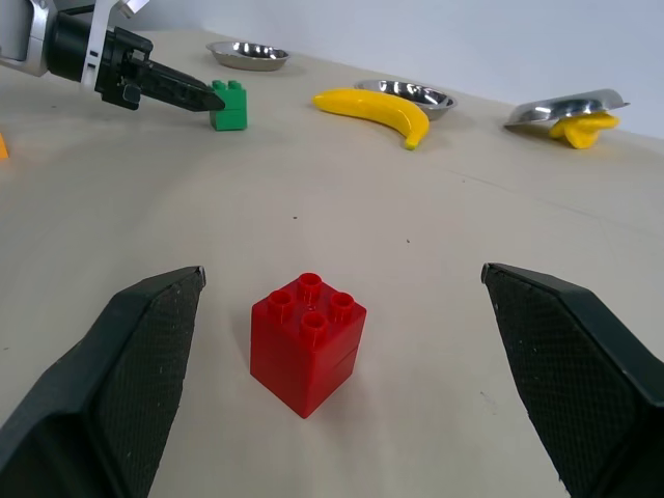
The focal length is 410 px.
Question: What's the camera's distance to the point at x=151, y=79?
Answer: about 338mm

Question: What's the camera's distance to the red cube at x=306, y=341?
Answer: about 137mm

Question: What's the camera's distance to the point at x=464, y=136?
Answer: about 488mm

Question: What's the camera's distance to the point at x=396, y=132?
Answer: about 465mm

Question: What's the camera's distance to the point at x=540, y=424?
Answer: about 78mm

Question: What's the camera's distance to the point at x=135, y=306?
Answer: about 72mm

